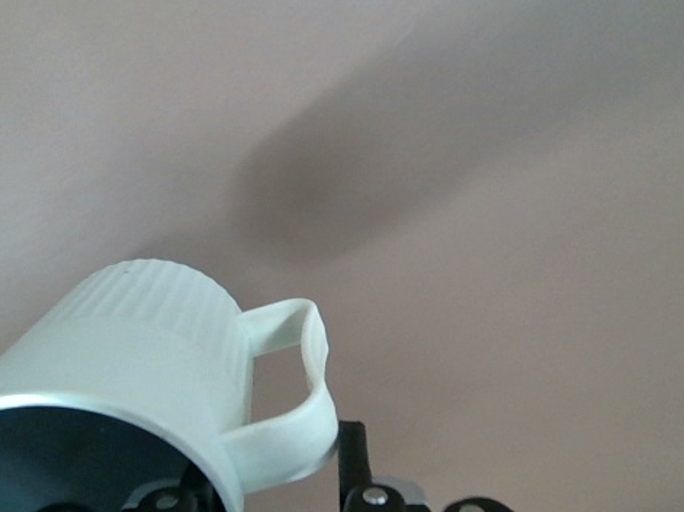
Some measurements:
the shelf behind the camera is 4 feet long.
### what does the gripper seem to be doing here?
handling a mug

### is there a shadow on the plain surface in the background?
yes, there is

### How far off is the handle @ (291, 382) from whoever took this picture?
35cm.

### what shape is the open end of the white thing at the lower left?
round

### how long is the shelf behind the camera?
the shelf behind the camera is 4 feet long.

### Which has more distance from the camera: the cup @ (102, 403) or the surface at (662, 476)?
The surface at (662, 476) is more distant.

